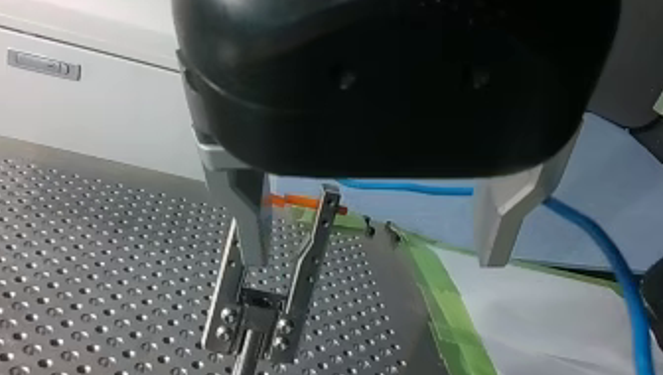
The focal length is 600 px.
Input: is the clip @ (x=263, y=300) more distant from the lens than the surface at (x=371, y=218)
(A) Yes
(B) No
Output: B
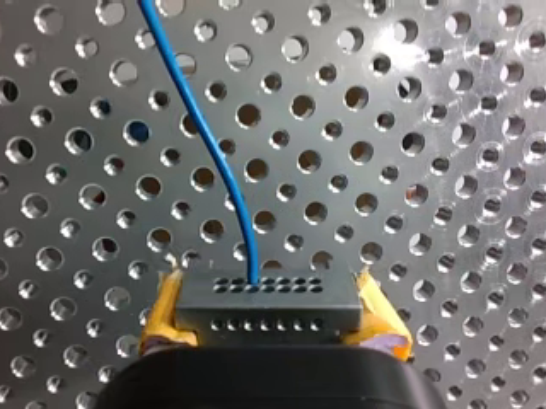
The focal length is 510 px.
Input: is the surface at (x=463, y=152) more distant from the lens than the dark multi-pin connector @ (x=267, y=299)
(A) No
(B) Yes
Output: B
